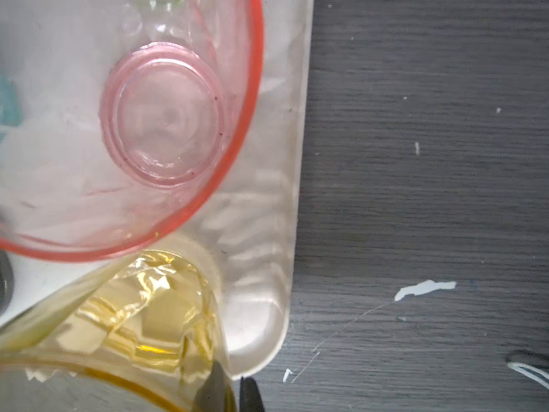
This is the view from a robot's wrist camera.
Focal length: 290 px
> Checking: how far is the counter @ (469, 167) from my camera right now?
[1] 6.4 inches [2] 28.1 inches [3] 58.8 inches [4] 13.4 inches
[1]
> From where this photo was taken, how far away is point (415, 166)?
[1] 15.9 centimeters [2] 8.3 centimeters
[1]
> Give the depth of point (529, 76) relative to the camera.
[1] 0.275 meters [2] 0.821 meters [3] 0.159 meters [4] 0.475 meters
[3]
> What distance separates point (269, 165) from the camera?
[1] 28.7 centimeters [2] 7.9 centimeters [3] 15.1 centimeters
[3]
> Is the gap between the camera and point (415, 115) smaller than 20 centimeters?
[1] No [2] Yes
[2]
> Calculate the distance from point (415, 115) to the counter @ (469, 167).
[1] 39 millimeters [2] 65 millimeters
[1]
